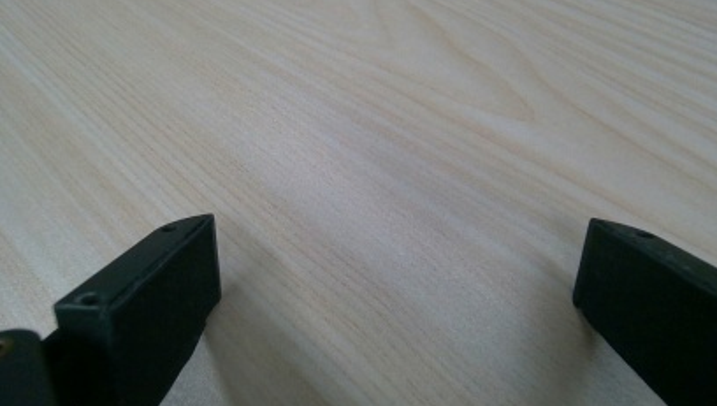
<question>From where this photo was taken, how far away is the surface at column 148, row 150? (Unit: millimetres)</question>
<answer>120mm</answer>
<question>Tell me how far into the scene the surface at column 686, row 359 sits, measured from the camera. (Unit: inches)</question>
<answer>2.4in</answer>
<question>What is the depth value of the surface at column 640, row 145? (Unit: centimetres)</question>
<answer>12.1cm</answer>
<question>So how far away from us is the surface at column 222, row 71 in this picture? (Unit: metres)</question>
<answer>0.135m</answer>
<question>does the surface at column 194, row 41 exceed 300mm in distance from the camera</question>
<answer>No</answer>
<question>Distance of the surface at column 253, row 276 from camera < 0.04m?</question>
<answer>No</answer>
